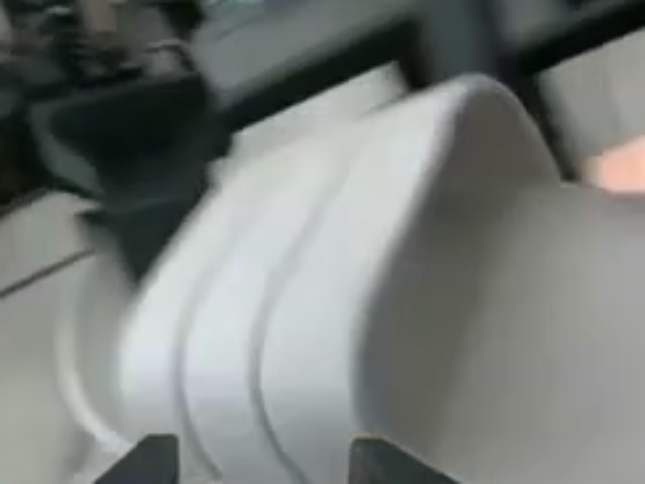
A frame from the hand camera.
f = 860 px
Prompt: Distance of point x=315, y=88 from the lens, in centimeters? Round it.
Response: 93 centimeters

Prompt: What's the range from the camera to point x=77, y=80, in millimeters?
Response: 272 millimeters

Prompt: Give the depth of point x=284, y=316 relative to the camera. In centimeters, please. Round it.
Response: 17 centimeters

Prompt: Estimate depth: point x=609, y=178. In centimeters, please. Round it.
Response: 76 centimeters

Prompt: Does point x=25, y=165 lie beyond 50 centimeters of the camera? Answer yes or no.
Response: No

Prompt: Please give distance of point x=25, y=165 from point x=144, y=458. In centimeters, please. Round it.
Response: 24 centimeters

